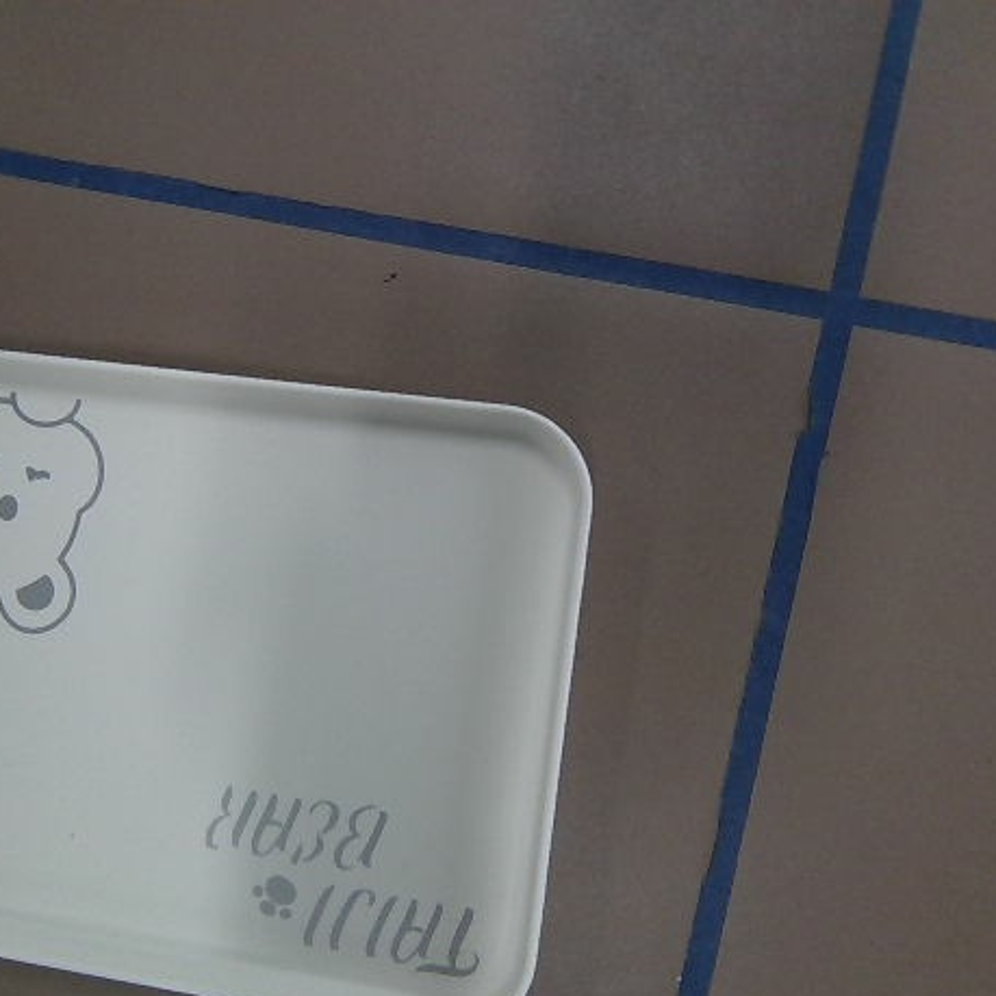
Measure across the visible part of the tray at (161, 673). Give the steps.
Physical span ~ 22.3 cm
Opposite edges: (122, 980), (196, 374)
Span in pixels = sqrt((196 - 122)**2 + (980 - 374)**2) = 611 px
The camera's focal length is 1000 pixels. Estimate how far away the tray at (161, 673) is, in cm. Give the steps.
Distance = focal length * physical span / span in pixels = 1000 * 22.3 / 611 = 36.5 cm
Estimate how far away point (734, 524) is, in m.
0.354
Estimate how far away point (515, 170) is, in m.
0.369
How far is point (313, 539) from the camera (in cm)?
37.0
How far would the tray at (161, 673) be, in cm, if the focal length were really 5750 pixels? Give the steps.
Distance = focal length * physical span / span in pixels = 5750 * 22.3 / 611 = 209.9 cm
